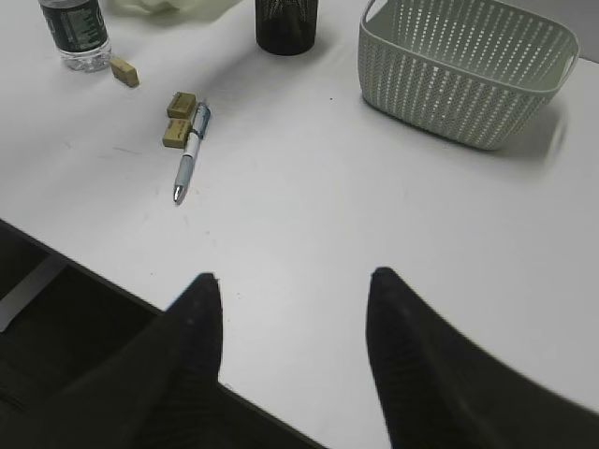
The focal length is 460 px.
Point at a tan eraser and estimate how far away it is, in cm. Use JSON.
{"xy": [124, 70], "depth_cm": 51.2}
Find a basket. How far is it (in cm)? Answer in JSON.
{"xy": [456, 93], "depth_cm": 44.1}
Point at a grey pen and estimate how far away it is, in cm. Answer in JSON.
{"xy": [202, 112], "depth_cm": 49.7}
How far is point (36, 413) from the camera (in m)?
0.063
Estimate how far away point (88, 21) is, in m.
0.497
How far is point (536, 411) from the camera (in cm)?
6.3
